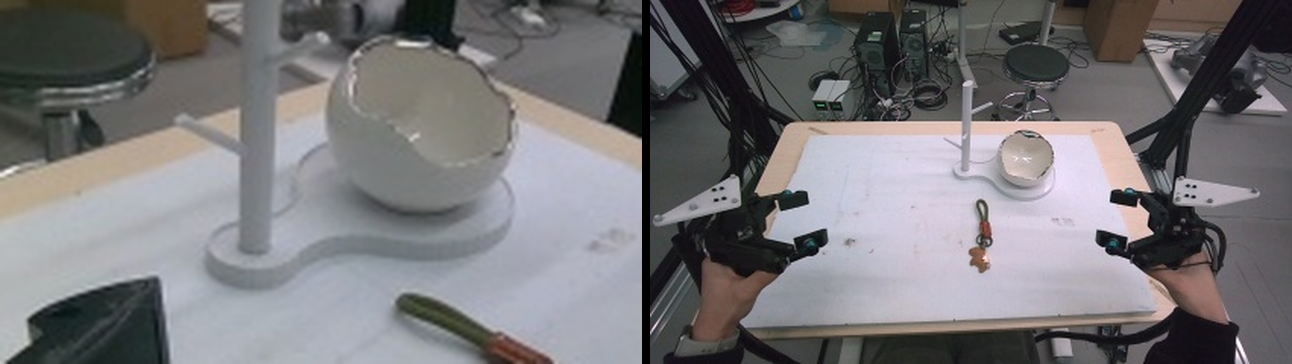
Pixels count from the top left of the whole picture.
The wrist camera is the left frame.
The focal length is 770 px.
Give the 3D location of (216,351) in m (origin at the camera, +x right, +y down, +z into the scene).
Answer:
(-0.056, 0.094, 0.432)

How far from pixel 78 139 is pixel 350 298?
1011 mm

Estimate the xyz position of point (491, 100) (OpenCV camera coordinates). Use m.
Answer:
(0.126, -0.059, 0.559)

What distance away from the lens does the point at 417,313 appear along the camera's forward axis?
458 millimetres

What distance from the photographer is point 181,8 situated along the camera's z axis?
2513mm

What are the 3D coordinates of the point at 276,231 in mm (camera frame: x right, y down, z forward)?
(-27, 34, 520)

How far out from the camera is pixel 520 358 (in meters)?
0.42

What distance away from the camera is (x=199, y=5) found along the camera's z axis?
2.55m

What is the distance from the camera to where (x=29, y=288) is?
1.549ft

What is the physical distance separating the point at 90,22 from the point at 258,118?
1074 mm

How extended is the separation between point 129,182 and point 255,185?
0.502 ft

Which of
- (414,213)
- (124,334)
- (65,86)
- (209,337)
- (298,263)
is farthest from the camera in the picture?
(65,86)

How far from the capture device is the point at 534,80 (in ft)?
9.12

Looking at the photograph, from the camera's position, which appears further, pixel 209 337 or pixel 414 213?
pixel 414 213

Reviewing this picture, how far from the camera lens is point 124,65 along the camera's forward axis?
4.256ft

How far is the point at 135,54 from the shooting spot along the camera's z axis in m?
1.33

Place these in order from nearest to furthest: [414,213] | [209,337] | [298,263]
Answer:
[209,337] < [298,263] < [414,213]

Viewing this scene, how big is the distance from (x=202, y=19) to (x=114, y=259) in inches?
84.94

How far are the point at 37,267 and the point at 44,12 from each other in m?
1.07

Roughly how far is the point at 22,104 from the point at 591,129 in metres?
0.85

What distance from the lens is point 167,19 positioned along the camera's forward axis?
8.185ft

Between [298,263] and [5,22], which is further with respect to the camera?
[5,22]

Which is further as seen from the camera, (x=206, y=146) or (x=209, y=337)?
(x=206, y=146)
